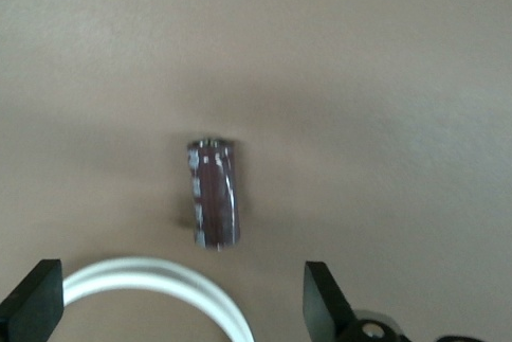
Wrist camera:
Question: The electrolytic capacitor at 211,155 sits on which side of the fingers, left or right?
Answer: Right.

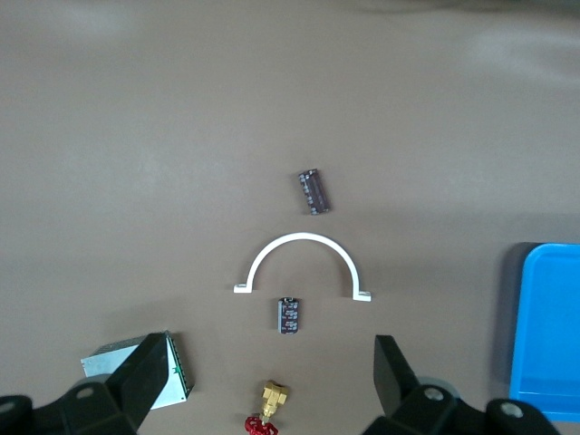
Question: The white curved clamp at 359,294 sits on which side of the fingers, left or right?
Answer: Right.

